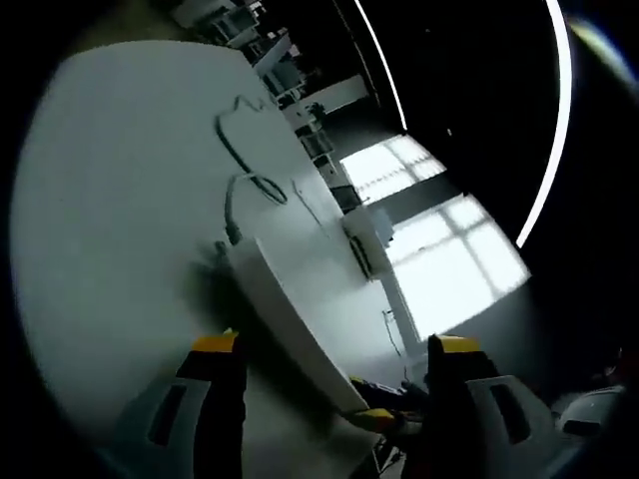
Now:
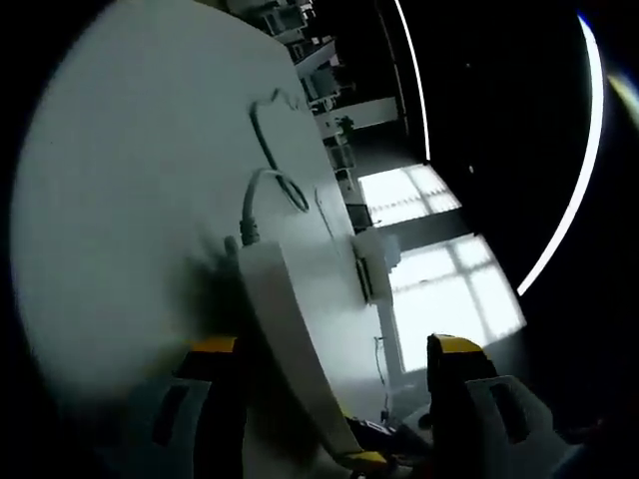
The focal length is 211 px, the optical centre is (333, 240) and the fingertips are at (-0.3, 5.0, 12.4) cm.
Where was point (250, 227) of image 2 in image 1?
[233, 229]
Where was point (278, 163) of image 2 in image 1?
[250, 165]
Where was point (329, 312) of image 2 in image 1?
[330, 296]
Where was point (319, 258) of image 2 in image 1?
[309, 245]
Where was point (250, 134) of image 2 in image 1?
[218, 145]
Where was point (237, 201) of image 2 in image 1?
[219, 208]
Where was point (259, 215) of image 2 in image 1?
[240, 217]
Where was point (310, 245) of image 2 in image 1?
[298, 235]
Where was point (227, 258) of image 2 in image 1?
[220, 259]
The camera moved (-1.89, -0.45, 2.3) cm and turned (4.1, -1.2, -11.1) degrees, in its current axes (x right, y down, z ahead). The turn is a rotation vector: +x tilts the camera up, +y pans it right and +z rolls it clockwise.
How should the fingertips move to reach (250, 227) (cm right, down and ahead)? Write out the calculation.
Match in image 1: (233, 229)
Lens distortion: too large to triangulate
Depth by eye ≈ 13.0 cm
Right of the camera ≈ -5.4 cm
Down from the camera ≈ -0.9 cm
From the fingertips = (right, down, depth) − fingertips = (-5.4, -0.9, 13.0) − (-0.3, 5.0, 12.4) = (-5.1, -5.9, 0.6) cm
Would closing now pinch that exact spot? no
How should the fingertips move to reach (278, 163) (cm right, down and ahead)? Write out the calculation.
Match in image 1: (250, 165)
Lens distortion: small
Without the rotation = (250, 165) rotated by (-4.1, 1.2, 11.1) degrees = (271, 168)
Parallax in x = 271 − 278 = -7 px, too small to triangulate
Depth by eye ≈ 28.5 cm
Right of the camera ≈ -8.1 cm
Down from the camera ≈ -11.2 cm
From the fingertips = (right, down, depth) − fingertips = (-8.1, -11.2, 28.5) − (-0.3, 5.0, 12.4) = (-7.8, -16.2, 16.1) cm
Would closing now pinch that exact spot? no
